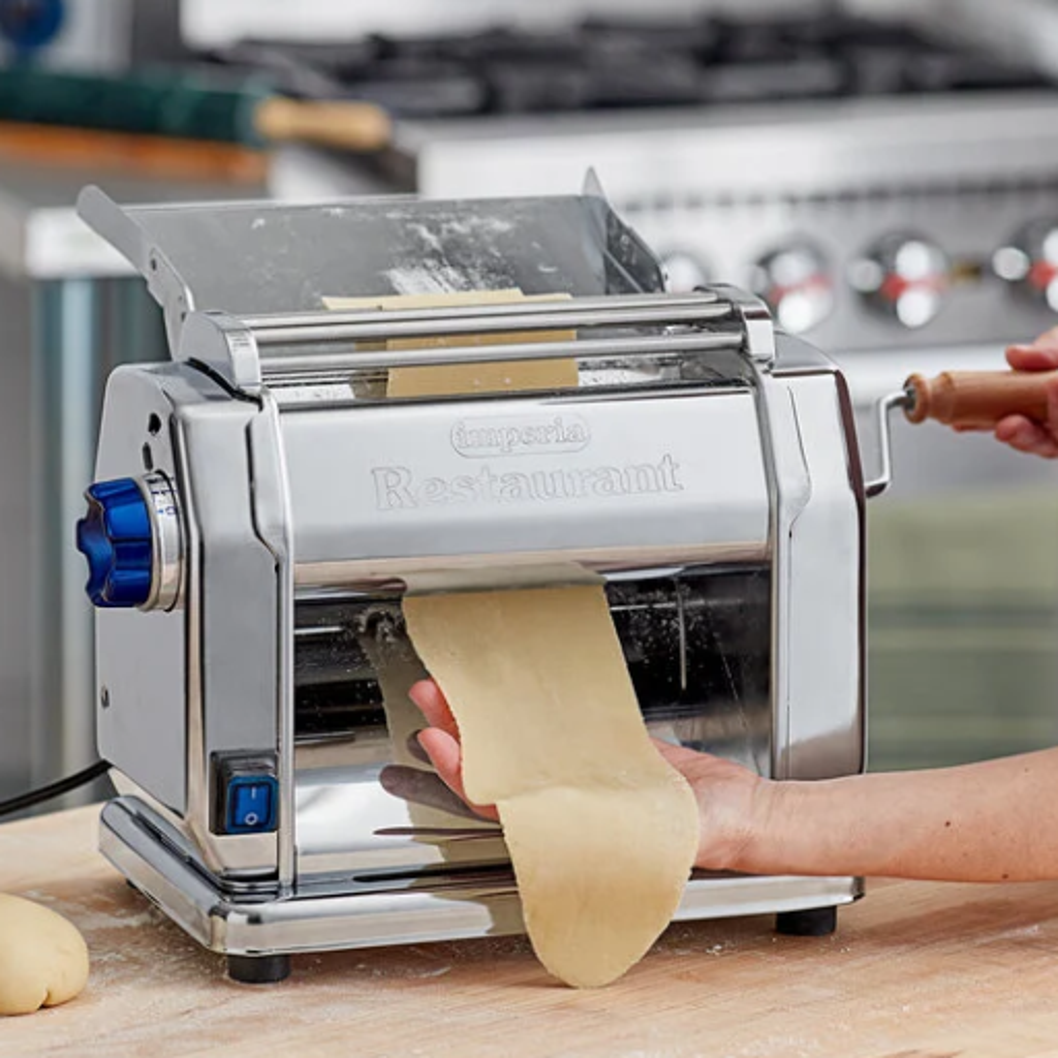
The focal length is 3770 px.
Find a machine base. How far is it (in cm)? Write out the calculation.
Location: (397, 904)
Edge pixels: (100, 848), (856, 897)
Apparent size = √((856 - 100)² + (897 - 848)²) = 758 px
Actual size ≈ 32.2 cm
Distance from the camera = focal length × actual size / apparent size = 3770 × 32.2 / 758 = 160.2 cm
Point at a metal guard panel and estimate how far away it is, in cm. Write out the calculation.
Location: (372, 251)
Edge pixels: (83, 218), (654, 259)
Apparent size = √((654 - 83)² + (259 - 218)²) = 572 px
Actual size ≈ 26.2 cm
Distance from the camera = focal length × actual size / apparent size = 3770 × 26.2 / 572 = 172.7 cm
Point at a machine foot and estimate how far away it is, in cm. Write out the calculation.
Location: (259, 968)
Edge pixels: (228, 968), (288, 968)
Apparent size = 288 - 228 = 60 px
Actual size ≈ 2.5 cm
Distance from the camera = focal length × actual size / apparent size = 3770 × 2.5 / 60 = 157.1 cm
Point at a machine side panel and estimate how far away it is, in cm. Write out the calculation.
Location: (135, 633)
Edge pixels: (131, 368), (151, 794)
Apparent size = √((151 - 131)² + (794 - 368)²) = 426 px
Actual size ≈ 18.5 cm
Distance from the camera = focal length × actual size / apparent size = 3770 × 18.5 / 426 = 163.7 cm
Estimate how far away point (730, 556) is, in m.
1.630
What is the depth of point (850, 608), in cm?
165.3
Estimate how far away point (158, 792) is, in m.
1.631
